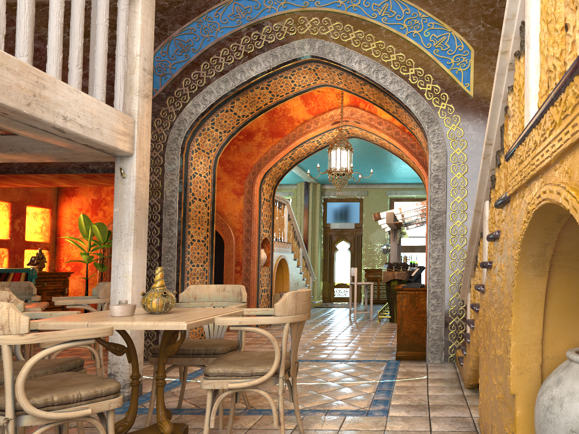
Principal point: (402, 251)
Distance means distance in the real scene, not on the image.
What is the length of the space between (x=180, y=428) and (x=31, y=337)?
151cm

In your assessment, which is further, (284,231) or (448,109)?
(284,231)

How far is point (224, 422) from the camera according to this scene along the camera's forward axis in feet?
13.6

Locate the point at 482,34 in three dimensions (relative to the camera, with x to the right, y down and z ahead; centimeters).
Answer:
(105, -313, 693)

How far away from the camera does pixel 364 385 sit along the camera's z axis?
5.46 metres

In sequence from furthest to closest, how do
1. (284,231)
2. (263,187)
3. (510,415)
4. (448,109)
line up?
(284,231) → (263,187) → (448,109) → (510,415)

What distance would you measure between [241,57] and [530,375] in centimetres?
652

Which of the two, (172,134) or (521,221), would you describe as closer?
(521,221)

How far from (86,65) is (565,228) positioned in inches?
308

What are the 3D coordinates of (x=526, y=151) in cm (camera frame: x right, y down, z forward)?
(54, -46, 220)

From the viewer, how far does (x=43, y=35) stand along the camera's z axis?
717cm

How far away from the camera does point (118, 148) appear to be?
4619mm

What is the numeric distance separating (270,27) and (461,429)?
6177 millimetres

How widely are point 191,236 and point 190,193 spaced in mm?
648

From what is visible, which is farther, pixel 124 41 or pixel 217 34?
pixel 217 34

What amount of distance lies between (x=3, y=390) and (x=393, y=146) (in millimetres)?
8591

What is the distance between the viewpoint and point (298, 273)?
44.9 feet

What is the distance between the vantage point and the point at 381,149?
12685 millimetres

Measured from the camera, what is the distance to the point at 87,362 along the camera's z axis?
22.3 feet

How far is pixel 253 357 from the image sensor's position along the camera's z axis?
361cm

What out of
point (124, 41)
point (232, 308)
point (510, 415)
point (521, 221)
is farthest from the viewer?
point (124, 41)

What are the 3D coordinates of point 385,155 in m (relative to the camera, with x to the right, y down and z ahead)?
(-0.61, -2.67, 13.40)

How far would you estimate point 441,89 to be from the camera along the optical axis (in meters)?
6.92
